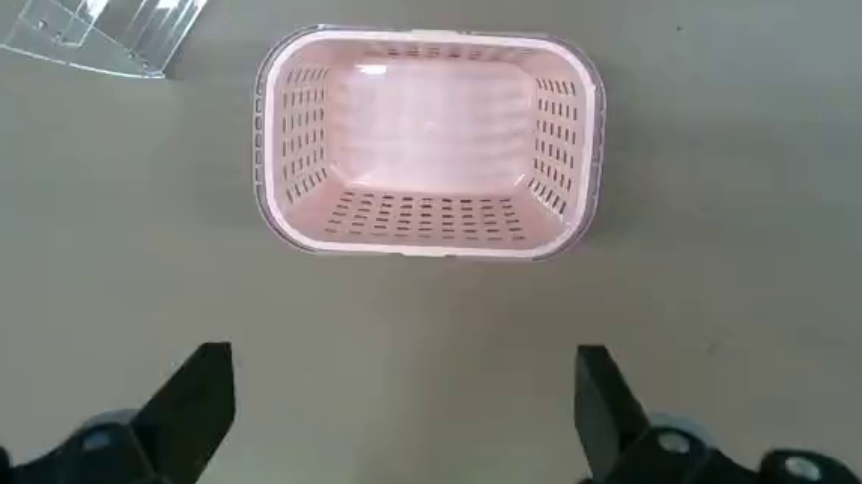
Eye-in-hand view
how wide would u say the pink basket is
A: 0.361 meters
B: 0.199 meters
Answer: B: 0.199 meters
